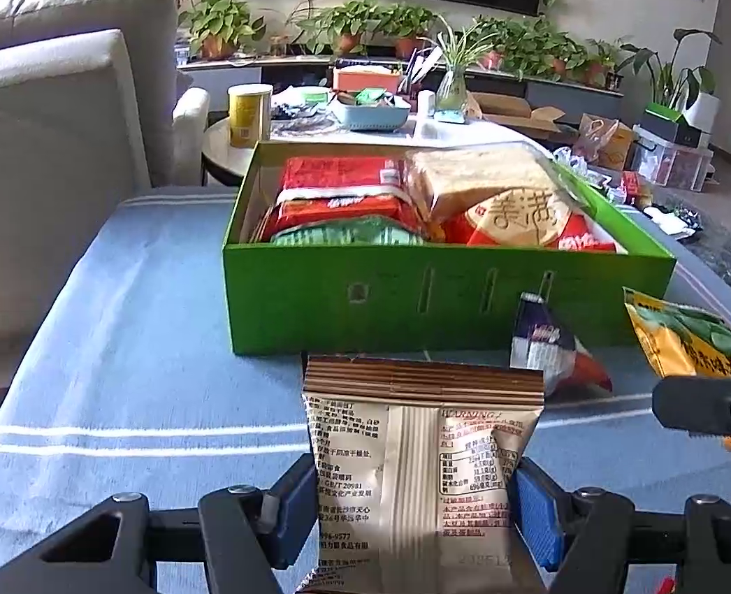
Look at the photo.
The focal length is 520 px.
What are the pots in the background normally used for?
They are normally used for growing plants.
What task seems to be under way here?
The gripper seems to be moving packaged snacks to or from an open box.
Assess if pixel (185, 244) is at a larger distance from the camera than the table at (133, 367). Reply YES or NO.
YES
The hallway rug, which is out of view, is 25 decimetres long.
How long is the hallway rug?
The hallway rug is 25 decimetres long.
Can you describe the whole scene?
A gripper holds a beige and brown packet over a table covered with a blue cloth with white stripes. Behind it is an open green box filled with packaged goods, with a couple of other small packets lying nearby. In the background there is a pale armchair, another cluttered table and a row of potted plants.
